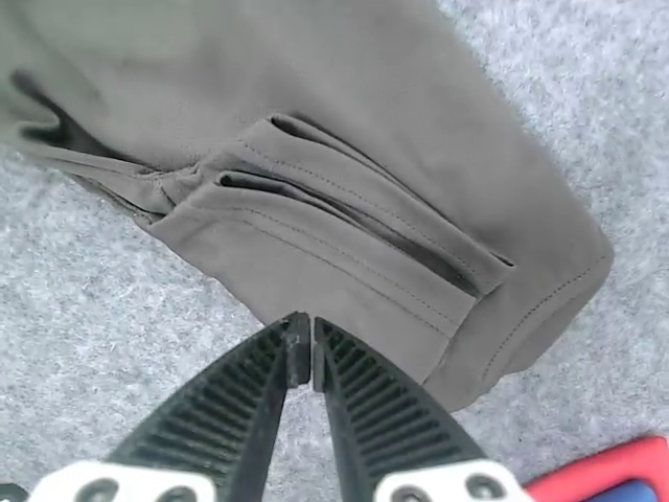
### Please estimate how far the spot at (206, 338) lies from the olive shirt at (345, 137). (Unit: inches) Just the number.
4.3

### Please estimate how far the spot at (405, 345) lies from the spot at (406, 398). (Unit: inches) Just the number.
4.0

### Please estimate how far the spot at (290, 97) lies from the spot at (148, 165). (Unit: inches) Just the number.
2.3

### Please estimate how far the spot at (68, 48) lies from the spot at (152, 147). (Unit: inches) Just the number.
1.7

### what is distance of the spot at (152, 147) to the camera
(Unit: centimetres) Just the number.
17.0

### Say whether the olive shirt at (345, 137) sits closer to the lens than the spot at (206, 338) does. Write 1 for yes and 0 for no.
1

